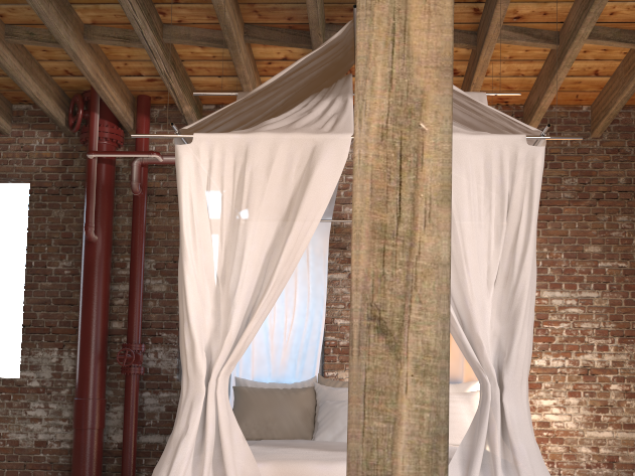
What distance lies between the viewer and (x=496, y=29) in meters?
5.93

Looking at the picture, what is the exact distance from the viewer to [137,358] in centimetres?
744

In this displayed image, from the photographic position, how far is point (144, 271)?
25.9 ft

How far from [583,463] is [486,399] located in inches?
148

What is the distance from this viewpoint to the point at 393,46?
8.74 feet

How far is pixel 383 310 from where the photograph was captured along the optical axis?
2537 mm

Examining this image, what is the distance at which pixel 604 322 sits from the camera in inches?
300

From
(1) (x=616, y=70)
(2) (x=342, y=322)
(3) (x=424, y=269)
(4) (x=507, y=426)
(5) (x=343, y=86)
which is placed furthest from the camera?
(2) (x=342, y=322)

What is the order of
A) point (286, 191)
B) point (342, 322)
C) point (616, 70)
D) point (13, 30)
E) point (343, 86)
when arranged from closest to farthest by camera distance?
1. point (286, 191)
2. point (343, 86)
3. point (13, 30)
4. point (616, 70)
5. point (342, 322)

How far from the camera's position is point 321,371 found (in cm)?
775

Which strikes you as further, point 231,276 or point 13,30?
point 13,30

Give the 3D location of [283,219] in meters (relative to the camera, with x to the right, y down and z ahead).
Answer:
(-0.17, -0.09, 4.37)

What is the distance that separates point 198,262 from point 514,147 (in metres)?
1.62

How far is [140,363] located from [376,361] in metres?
5.36

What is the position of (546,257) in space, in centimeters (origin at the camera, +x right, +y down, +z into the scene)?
(200, 17, 774)

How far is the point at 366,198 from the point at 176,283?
549 cm

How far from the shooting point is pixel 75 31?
641 cm

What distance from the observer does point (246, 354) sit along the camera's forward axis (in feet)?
21.3

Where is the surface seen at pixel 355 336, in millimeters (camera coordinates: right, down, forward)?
(111, 283, 2529)

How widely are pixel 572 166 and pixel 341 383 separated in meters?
3.04

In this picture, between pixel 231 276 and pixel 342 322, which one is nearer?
pixel 231 276

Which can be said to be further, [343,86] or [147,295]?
[147,295]

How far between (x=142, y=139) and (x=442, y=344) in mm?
5784
